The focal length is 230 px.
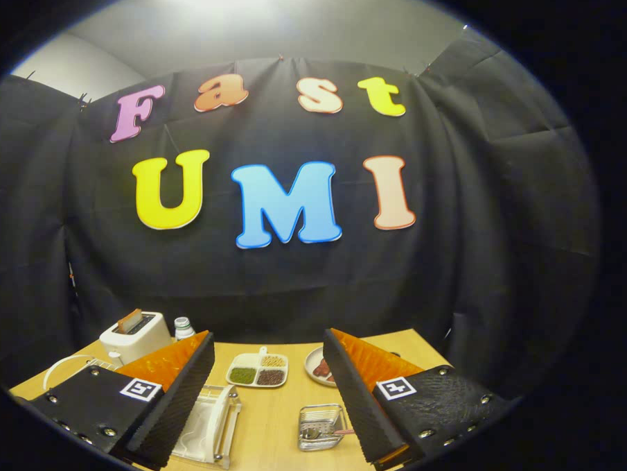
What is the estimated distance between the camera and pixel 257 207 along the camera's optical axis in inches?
27.71

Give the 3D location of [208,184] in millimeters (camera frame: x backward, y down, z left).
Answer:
(-675, -199, 338)

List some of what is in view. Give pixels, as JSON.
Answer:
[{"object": "tabletop", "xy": [274, 429]}]

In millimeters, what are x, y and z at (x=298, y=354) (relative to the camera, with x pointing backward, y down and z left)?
(-596, 406, 31)

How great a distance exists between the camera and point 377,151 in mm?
774

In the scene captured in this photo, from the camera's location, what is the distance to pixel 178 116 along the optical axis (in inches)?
25.40

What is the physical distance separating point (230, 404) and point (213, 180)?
737 millimetres

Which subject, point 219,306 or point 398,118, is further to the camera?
point 398,118

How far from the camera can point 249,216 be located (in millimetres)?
700

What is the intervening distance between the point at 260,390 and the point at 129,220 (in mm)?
762

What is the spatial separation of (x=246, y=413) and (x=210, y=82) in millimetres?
1255

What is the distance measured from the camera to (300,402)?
1.218 ft

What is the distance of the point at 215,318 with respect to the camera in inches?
26.99

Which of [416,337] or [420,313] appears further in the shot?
[420,313]

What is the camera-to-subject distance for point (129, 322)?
1.308 feet

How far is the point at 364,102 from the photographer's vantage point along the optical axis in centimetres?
77.2

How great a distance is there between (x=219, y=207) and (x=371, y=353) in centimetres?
69.0
